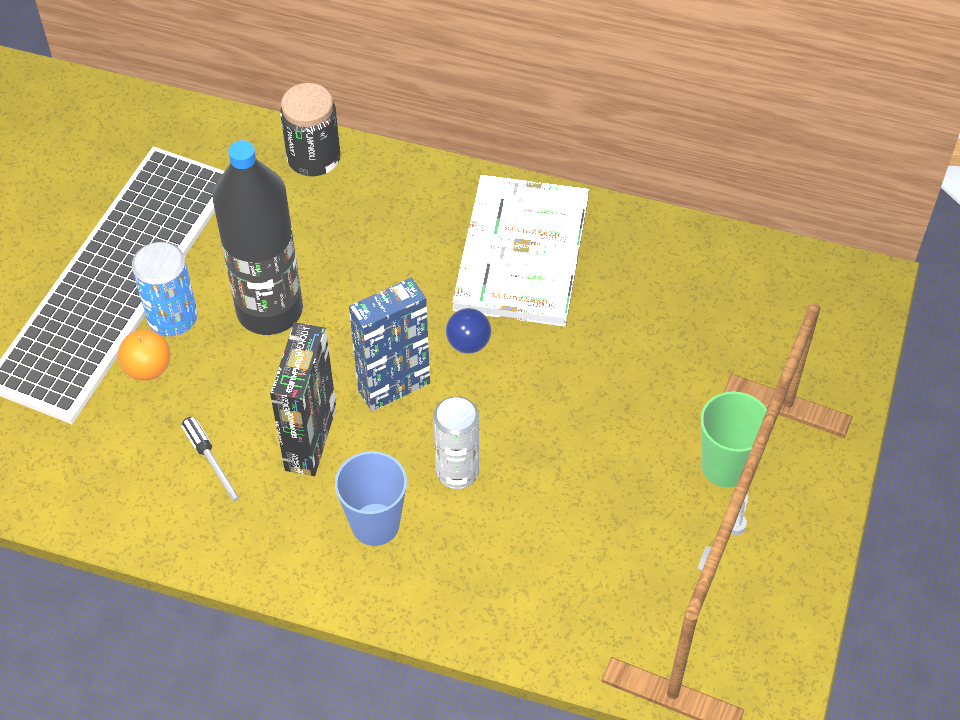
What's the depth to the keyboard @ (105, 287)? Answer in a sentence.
The picture puts the keyboard @ (105, 287) at a depth of 2.21 metres.
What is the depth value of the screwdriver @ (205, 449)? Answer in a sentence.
Along the camera's viewing axis, the screwdriver @ (205, 449) is 2.08 metres out.
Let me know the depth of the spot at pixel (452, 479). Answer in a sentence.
Measured from the camera, the spot at pixel (452, 479) is 2.04 metres away.
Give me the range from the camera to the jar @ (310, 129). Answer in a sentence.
From the viewpoint of this photo, the jar @ (310, 129) is 2.26 metres away.
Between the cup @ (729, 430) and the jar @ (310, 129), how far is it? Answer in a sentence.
A straight line from the jar @ (310, 129) to the cup @ (729, 430) would be 0.69 metres long.
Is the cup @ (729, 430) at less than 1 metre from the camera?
no
